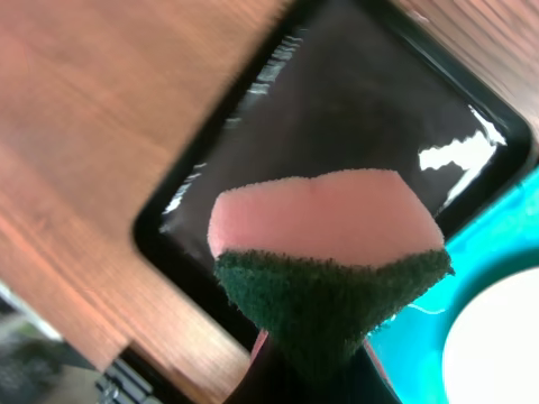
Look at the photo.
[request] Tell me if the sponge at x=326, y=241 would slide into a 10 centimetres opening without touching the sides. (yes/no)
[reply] yes
